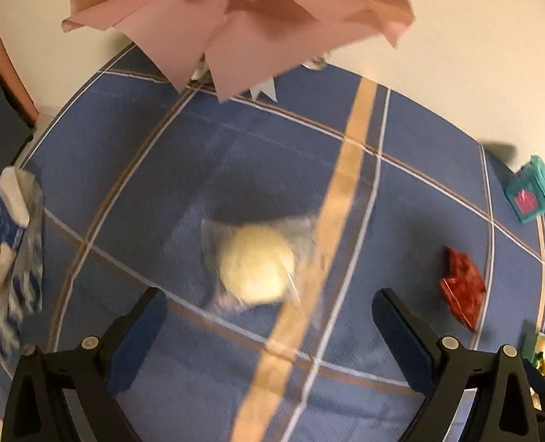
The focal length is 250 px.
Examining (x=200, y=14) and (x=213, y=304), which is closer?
(x=200, y=14)

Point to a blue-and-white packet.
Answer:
(5,241)

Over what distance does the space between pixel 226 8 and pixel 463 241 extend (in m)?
0.332

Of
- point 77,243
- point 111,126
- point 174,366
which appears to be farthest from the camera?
point 111,126

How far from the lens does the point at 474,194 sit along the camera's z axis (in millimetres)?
256

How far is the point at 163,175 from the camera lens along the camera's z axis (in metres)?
0.221

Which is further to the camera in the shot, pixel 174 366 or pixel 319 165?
pixel 319 165

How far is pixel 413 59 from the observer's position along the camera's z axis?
25.4cm

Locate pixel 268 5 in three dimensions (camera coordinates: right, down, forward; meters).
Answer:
(-0.002, -0.162, 0.135)

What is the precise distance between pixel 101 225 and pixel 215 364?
161mm

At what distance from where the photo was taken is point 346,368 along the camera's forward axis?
0.573 ft

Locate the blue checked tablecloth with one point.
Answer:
[411,225]

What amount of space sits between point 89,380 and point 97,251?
18.2 centimetres

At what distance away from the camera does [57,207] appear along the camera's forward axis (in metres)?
0.195

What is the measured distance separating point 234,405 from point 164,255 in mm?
137

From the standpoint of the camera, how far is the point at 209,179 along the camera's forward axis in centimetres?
22.4

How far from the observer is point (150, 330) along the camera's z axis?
3.30 inches

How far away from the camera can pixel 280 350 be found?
0.578 ft

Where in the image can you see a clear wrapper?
(255, 264)

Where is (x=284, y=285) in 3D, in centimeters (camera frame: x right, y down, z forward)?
(0.8, 4.4, 16.8)
